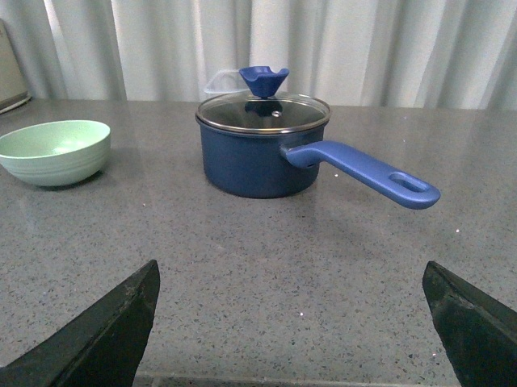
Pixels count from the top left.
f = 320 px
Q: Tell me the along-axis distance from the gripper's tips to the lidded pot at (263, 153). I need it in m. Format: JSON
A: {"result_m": 0.260}
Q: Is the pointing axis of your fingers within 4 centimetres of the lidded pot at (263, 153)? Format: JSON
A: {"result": false}
